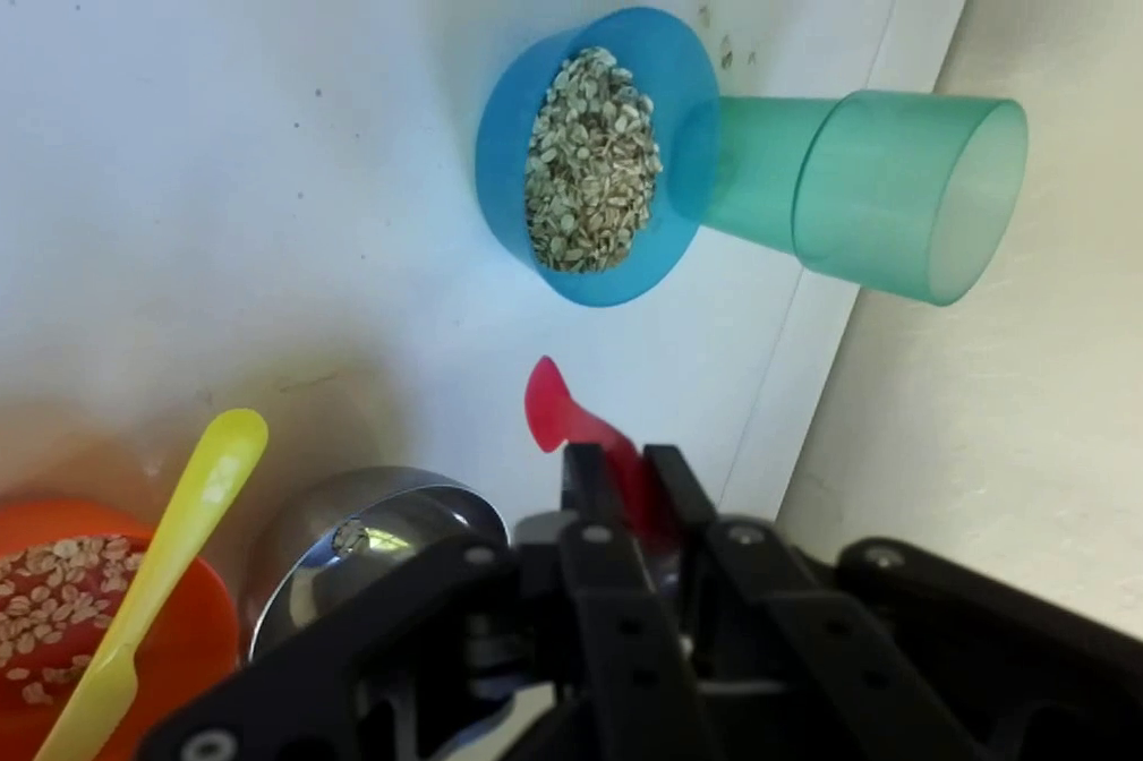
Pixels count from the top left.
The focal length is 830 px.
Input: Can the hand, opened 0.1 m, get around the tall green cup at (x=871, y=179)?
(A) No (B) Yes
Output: (B)
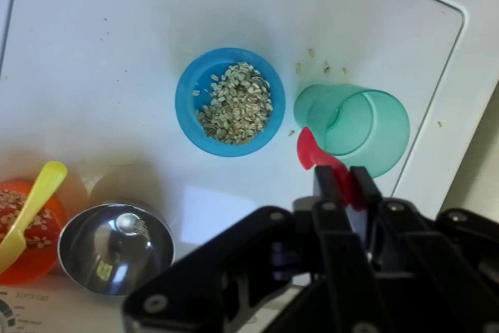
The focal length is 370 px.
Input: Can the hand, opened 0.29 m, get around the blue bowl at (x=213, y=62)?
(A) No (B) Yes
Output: (B)
